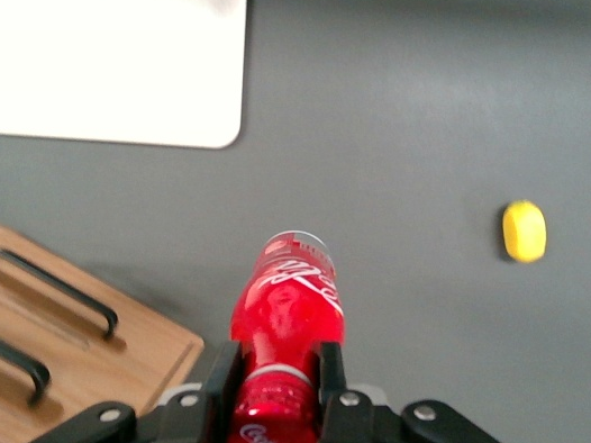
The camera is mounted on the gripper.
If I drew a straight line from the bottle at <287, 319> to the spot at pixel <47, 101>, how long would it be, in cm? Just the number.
57.8
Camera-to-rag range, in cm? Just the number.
no rag in this image
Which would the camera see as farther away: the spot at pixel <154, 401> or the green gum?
not in view
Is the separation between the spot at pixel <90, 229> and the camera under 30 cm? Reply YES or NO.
NO
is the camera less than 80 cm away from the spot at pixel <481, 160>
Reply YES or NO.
YES
